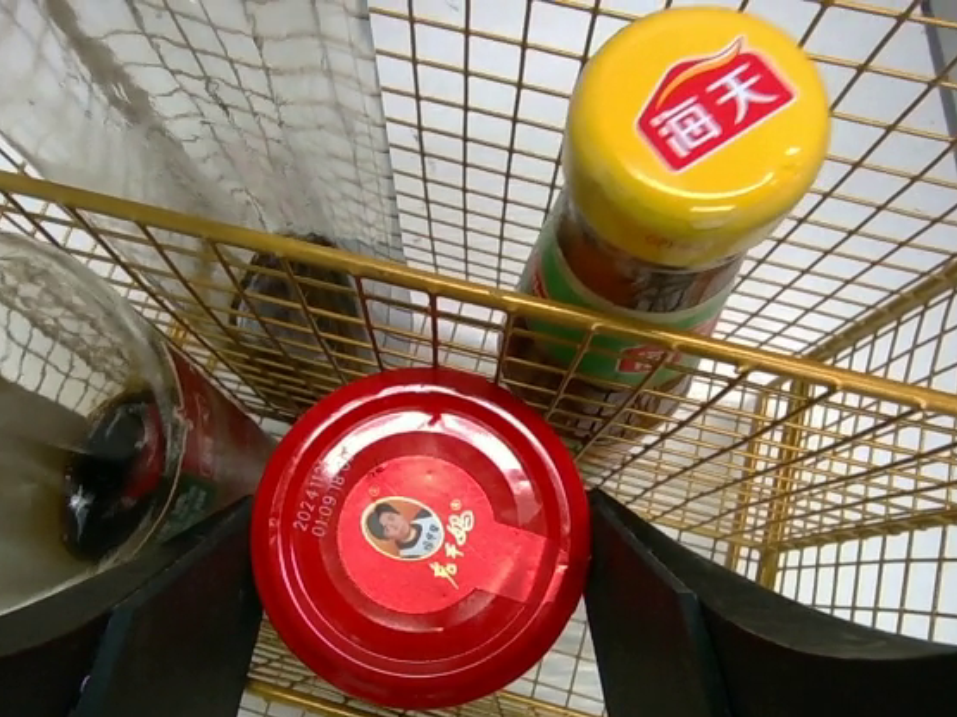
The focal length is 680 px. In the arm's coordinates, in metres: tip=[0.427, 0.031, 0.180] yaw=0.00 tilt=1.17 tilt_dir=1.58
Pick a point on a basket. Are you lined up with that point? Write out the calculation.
Basket: pixel (845, 380)
Where the gripper would land if lowered vertically: (424, 506)
Offset right in the image: about 0.070 m
Offset up in the image: about 0.011 m
Image right, in the arm's axes = (cos(yaw), sin(yaw)) = (cos(0.00), sin(0.00)) = (1.000, 0.000)
Image up, in the arm's axes = (-sin(yaw), cos(yaw)) = (0.000, 1.000)
Move = offset right * image right + offset up * image up = 0.070 * (1.000, 0.000) + 0.011 * (0.000, 1.000) = (0.070, 0.011) m
New position = tip + move = (0.427, 0.031) + (0.070, 0.011) = (0.497, 0.042) m
Distance to move = sqrt(0.070^2 + 0.011^2) = 0.071 m
Lined up (within 0.02 m)? 0.071 >= 0.02, so no
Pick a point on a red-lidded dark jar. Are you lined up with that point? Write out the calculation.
Red-lidded dark jar: pixel (423, 521)
Where the gripper would land if lowered vertically: (424, 506)
Offset right in the image: about 0.002 m
Offset up in the image: about -0.006 m
Image right, in the arm's axes = (cos(yaw), sin(yaw)) = (cos(0.00), sin(0.00)) = (1.000, 0.000)
Image up, in the arm's axes = (-sin(yaw), cos(yaw)) = (0.000, 1.000)
Move = offset right * image right + offset up * image up = 0.002 * (1.000, 0.000) + (-0.006) * (0.000, 1.000) = (0.002, -0.006) m
New position = tip + move = (0.427, 0.031) + (0.002, -0.006) = (0.429, 0.025) m
Distance to move = sqrt(0.002^2 + (-0.006)^2) = 0.006 m
Lined up (within 0.02 m)? 0.006 < 0.02, so yes
